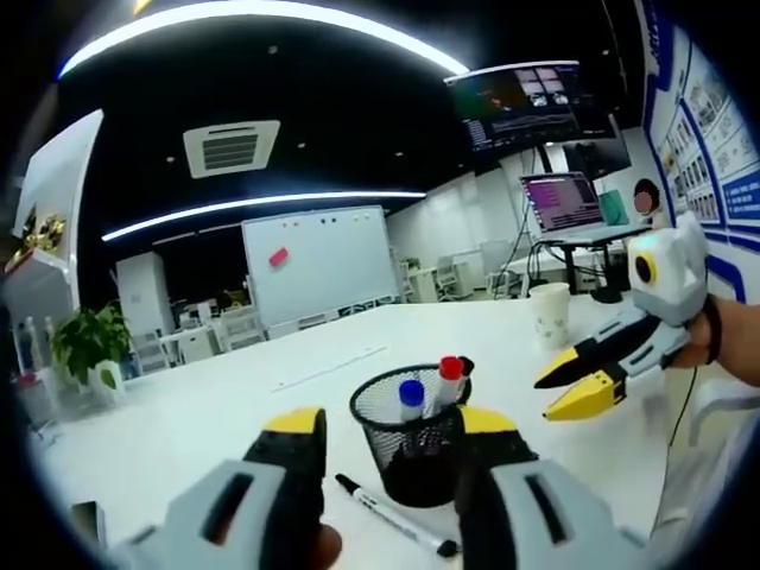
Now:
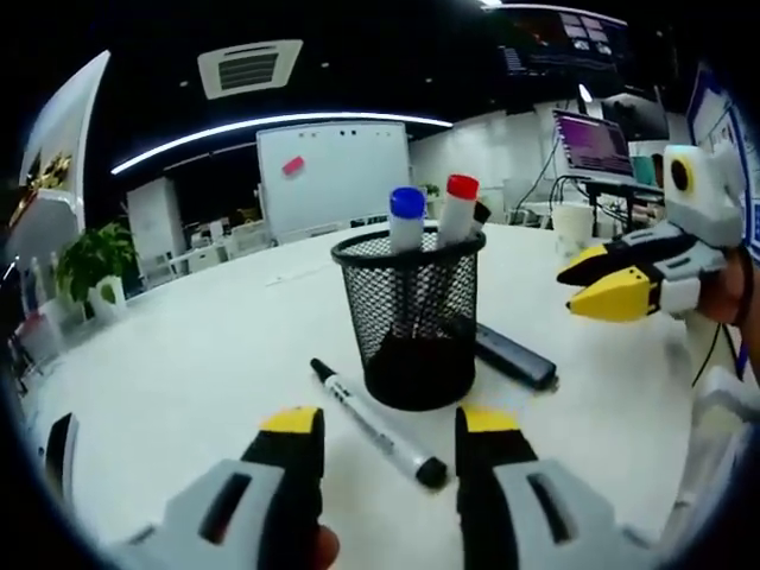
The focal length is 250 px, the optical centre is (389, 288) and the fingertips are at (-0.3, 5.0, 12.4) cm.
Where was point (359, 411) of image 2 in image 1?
[386, 514]
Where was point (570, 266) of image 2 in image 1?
[545, 373]
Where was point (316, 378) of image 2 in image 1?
[344, 490]
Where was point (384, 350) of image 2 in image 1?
[396, 463]
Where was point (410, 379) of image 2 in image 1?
[421, 488]
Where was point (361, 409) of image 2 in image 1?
[387, 512]
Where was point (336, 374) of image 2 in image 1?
[361, 487]
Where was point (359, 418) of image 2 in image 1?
[387, 519]
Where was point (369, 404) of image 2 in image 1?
[393, 508]
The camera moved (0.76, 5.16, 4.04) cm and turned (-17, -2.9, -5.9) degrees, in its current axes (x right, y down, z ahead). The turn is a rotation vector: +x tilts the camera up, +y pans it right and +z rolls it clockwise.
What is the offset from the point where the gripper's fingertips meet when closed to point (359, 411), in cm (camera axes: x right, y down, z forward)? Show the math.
Same point in image 1: (386, 514)
Lens distortion: too large to triangulate
Depth by eye ≈ 13.3 cm
Right of the camera ≈ -1.8 cm
Down from the camera ≈ 7.2 cm
Offset = (right, down, depth) - fingertips = (-1.8, 7.2, 13.3) - (-0.3, 5.0, 12.4) = (-1.5, 2.2, 0.9) cm
If I closed now, would that point be between the fingertips? no
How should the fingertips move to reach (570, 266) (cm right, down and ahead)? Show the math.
Same point in image 1: (545, 373)
Lens distortion: too large to triangulate
Depth by eye ≈ 15.0 cm
Right of the camera ≈ 13.5 cm
Down from the camera ≈ -1.7 cm
Offset = (right, down, depth) - fingertips = (13.5, -1.7, 15.0) - (-0.3, 5.0, 12.4) = (13.8, -6.7, 2.6) cm
If I closed now, would that point be between the fingertips? no
